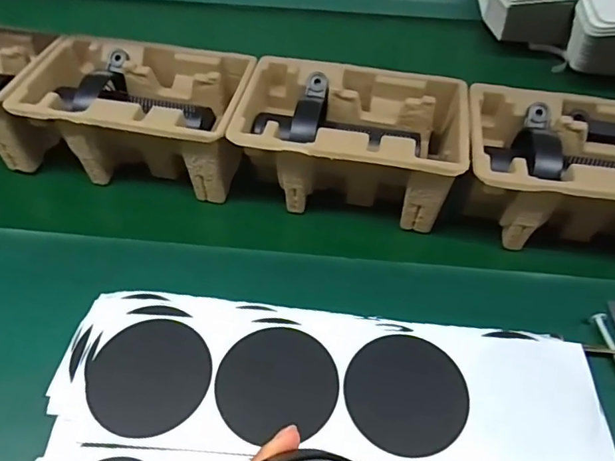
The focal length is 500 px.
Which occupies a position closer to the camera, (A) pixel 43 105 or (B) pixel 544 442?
(B) pixel 544 442

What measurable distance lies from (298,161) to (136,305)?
0.200 meters

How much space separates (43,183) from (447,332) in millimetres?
499

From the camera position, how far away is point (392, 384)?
0.399 metres

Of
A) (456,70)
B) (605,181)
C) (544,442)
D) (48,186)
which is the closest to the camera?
(544,442)

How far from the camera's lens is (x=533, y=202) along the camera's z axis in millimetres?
465

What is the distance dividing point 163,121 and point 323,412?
0.300m

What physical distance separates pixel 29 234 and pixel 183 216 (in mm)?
165

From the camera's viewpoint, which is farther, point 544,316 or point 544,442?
point 544,316

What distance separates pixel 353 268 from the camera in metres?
0.508

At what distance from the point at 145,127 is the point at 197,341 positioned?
20.6 cm

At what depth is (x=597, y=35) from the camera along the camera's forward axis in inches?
26.53

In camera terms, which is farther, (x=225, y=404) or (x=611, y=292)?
(x=611, y=292)

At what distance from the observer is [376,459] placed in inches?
14.39

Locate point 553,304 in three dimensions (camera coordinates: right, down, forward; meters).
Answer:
(0.229, 0.069, 0.469)

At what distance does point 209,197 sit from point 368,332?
9.30 inches

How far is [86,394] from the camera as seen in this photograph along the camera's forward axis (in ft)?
1.276

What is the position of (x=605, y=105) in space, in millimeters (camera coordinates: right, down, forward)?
(303, -128, 513)

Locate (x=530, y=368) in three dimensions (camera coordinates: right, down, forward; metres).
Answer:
(0.178, 0.110, 0.403)

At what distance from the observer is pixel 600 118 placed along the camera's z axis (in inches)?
20.38

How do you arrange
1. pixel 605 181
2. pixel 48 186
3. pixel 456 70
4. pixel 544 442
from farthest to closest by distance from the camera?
1. pixel 456 70
2. pixel 48 186
3. pixel 605 181
4. pixel 544 442

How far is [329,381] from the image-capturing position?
15.64 inches

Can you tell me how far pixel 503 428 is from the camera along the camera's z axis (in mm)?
374
